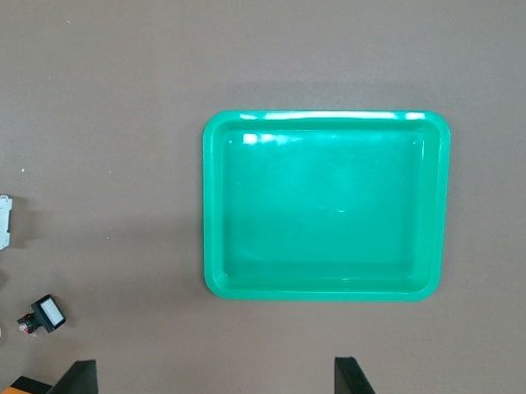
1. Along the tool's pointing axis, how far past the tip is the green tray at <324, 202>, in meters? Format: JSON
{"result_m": 0.42}
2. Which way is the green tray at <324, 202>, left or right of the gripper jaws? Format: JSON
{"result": "right"}
